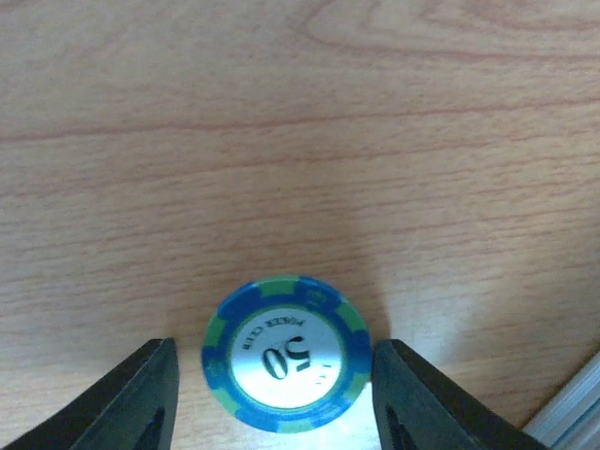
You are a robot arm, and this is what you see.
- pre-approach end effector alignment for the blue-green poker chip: Right 0.3 cm and up 0.6 cm
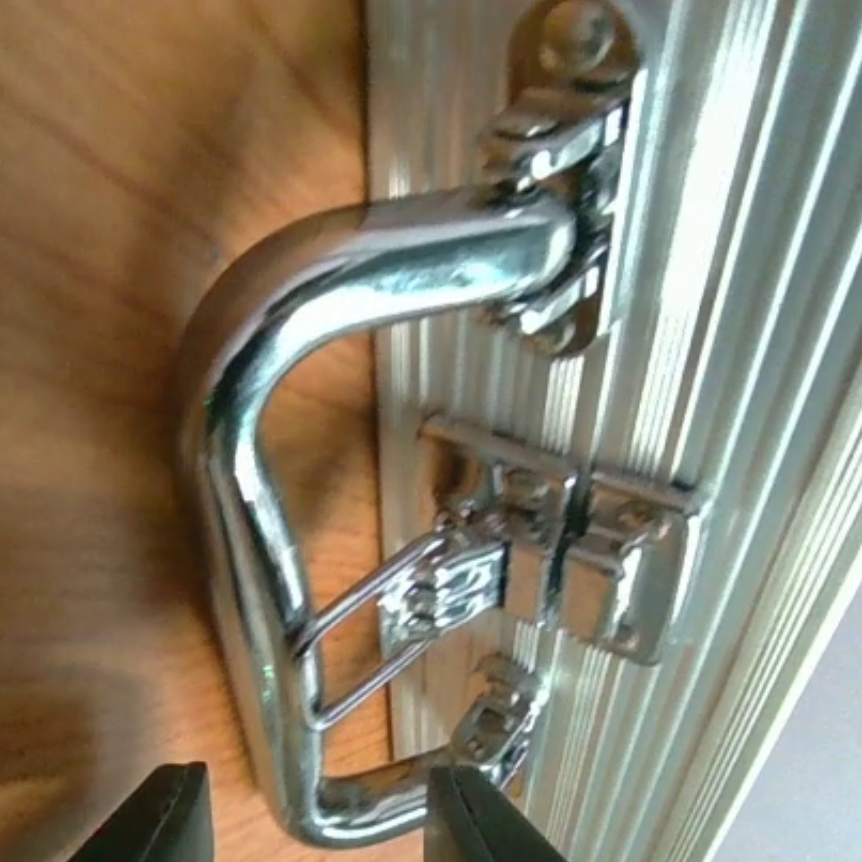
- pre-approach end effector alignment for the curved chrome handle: Right 0.3 cm and up 6.1 cm
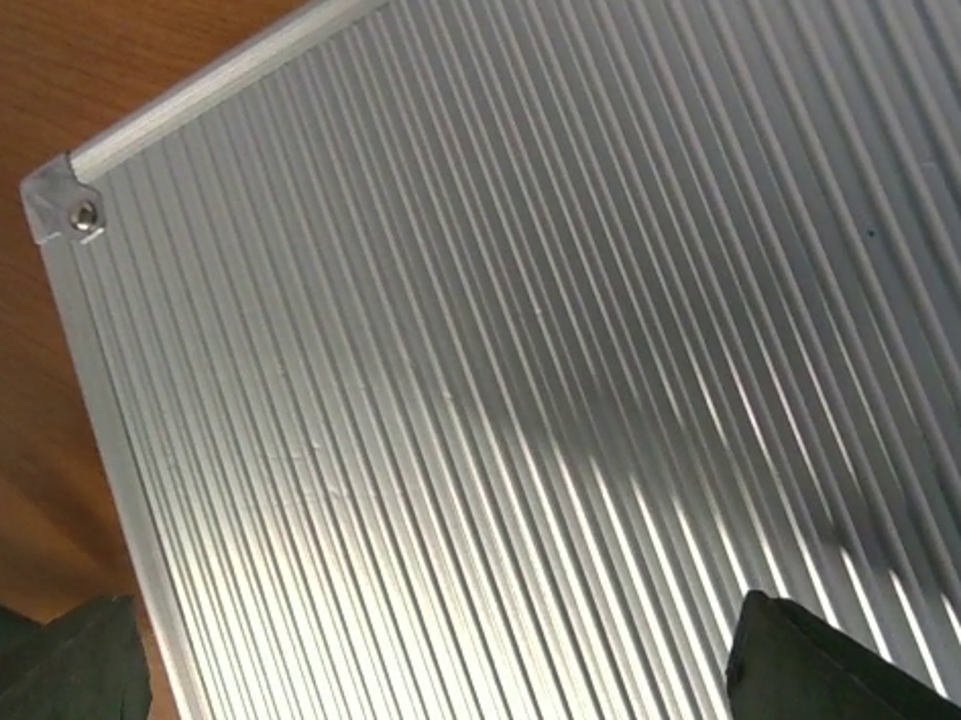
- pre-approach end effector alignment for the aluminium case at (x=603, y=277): Right 2.5 cm and up 2.9 cm
